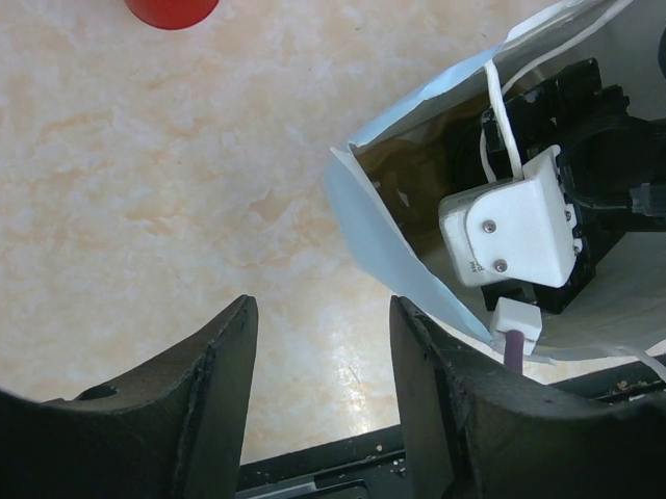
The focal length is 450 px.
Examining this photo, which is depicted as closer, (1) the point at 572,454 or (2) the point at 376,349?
(1) the point at 572,454

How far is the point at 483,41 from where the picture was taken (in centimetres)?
46.0

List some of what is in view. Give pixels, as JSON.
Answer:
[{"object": "bag", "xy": [383, 239]}]

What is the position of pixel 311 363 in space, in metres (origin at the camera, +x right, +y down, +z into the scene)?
(-0.022, 0.114, 0.448)

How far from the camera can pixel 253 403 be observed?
0.445m

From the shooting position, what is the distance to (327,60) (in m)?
0.453

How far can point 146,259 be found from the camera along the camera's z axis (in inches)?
17.46

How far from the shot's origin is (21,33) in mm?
442

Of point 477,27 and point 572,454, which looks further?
point 477,27

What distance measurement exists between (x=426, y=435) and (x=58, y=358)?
456mm

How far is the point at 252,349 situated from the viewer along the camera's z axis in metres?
0.138

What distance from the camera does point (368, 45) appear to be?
1.494ft

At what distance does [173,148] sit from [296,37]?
167mm

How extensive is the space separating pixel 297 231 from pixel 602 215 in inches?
11.00

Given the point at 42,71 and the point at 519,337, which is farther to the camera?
the point at 42,71

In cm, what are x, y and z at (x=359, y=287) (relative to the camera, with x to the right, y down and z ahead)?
(2.6, 3.8, 45.1)

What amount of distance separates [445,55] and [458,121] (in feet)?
0.237

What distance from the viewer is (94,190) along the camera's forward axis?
44.2 cm
